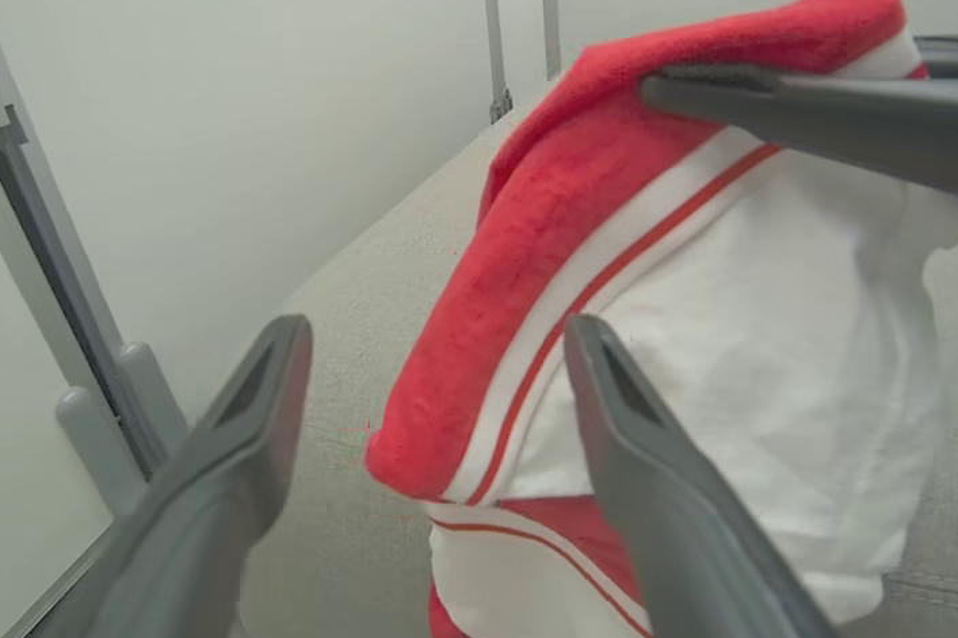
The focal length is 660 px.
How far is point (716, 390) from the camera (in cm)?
16.3
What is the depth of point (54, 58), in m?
0.59
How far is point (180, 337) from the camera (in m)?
0.77
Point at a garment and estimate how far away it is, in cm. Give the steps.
Position in the image: (743, 249)
Endpoints: (457, 267), (926, 475)
Apparent size = √((926 - 457)² + (475 - 267)²) = 513 px
True size ≈ 12.8 cm
Distance = focal length × true size / apparent size = 660 × 12.8 / 513 = 16.5 cm
